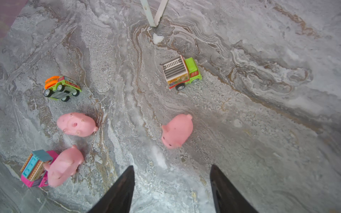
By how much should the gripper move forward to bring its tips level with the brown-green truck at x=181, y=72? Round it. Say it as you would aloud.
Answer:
Nine centimetres.
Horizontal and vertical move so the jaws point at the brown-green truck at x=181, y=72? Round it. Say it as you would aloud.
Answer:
Right one centimetre, up five centimetres.
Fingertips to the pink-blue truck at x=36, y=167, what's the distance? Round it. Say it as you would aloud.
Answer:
Twenty centimetres.
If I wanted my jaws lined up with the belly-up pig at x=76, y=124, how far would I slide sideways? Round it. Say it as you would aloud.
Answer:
Left fourteen centimetres.
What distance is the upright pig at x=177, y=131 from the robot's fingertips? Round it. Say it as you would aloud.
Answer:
Six centimetres.
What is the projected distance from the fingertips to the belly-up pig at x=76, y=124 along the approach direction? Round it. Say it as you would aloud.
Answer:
Eight centimetres.
